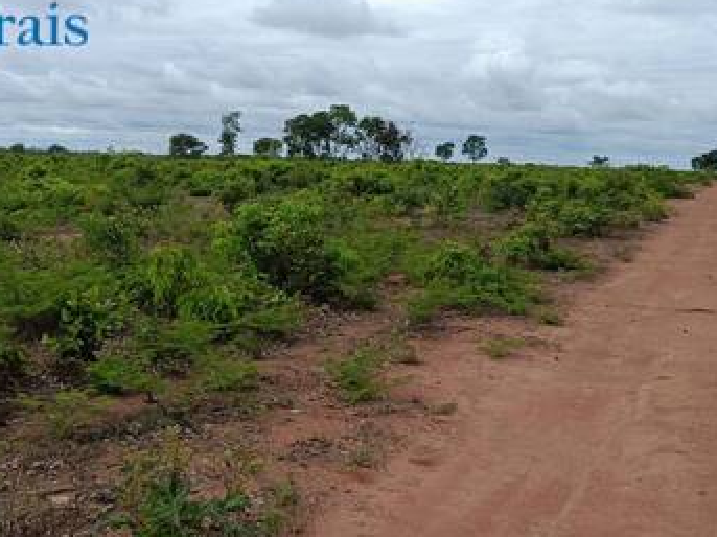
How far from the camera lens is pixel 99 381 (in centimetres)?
594

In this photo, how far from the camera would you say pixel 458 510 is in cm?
475

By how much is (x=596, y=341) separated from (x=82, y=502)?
19.3ft

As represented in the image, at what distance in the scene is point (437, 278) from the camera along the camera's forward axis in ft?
34.5

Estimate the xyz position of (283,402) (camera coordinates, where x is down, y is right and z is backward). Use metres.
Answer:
(0.97, -0.55, -6.35)

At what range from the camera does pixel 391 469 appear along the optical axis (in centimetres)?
529

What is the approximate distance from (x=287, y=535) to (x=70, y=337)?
2947mm

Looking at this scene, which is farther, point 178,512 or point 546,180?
point 546,180

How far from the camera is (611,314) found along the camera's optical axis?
1039cm

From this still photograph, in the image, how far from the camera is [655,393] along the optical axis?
7098mm

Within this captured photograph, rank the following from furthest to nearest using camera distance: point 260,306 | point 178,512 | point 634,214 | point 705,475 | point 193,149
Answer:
point 193,149 → point 634,214 → point 260,306 → point 705,475 → point 178,512

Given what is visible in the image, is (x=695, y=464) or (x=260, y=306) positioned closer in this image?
(x=695, y=464)

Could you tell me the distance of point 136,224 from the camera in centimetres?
1237

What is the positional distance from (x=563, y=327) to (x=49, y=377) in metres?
5.52

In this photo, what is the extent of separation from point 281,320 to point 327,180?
1557 centimetres

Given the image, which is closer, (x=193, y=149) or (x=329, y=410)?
(x=329, y=410)

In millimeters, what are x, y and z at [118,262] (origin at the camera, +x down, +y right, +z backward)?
(-68, -2623, -9350)

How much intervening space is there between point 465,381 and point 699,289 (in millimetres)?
6474

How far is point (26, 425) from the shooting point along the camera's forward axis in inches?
216

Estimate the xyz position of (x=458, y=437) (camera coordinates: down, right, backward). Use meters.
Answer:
(1.11, 0.65, -5.88)

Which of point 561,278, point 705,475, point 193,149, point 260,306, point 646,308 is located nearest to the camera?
point 705,475

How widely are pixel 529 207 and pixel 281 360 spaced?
13294mm

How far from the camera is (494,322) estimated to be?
952 centimetres
